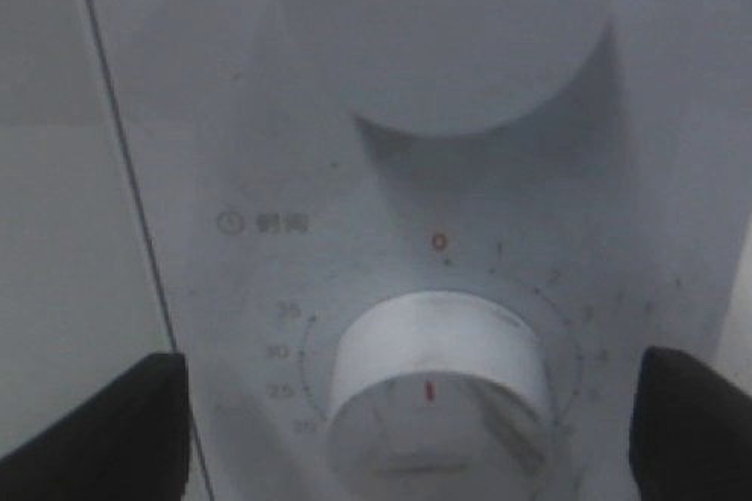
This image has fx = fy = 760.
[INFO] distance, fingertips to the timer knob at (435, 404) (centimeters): 0.6
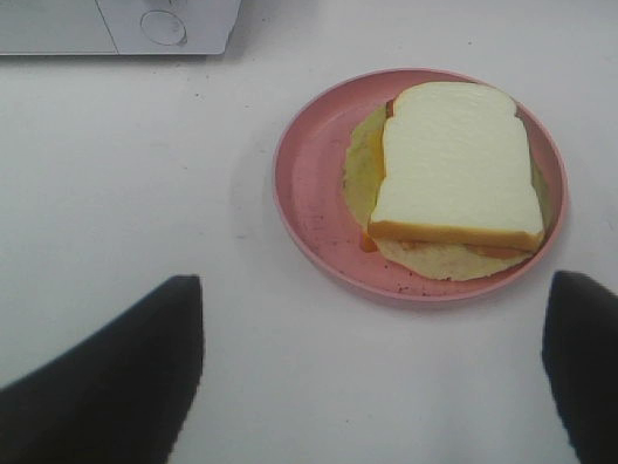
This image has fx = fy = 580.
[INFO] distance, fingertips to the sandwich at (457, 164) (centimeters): 28.3
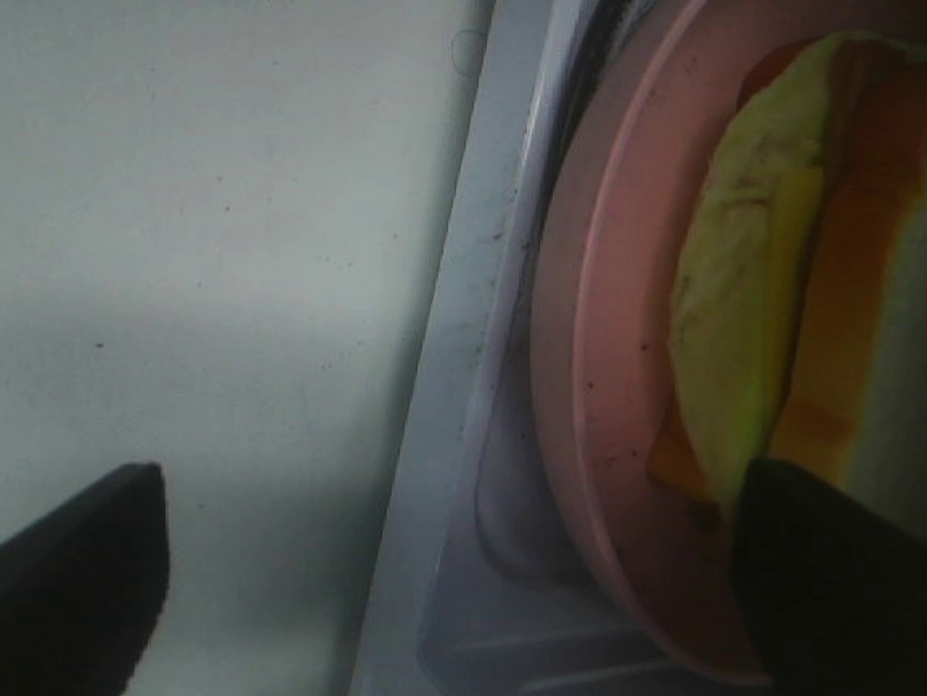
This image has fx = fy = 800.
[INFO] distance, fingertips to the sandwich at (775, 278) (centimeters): 13.1
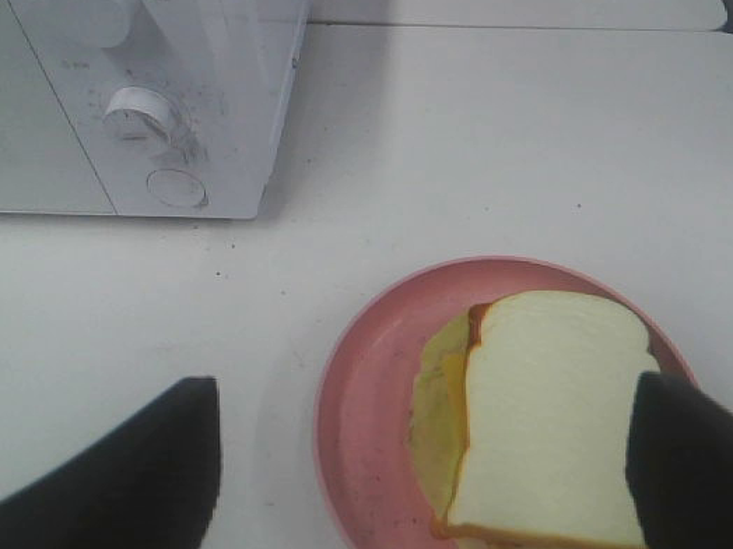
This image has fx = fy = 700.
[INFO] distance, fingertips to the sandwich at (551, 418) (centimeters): 24.5
